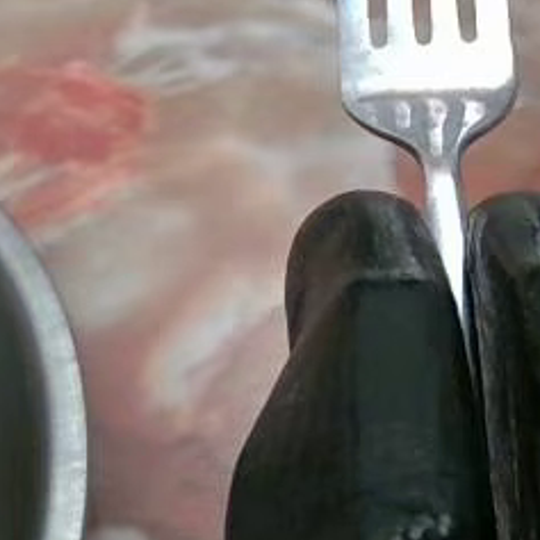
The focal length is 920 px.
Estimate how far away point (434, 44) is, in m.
0.126
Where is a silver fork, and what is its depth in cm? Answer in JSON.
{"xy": [434, 94], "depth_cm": 12.1}
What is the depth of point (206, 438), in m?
0.176
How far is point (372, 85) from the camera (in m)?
0.124
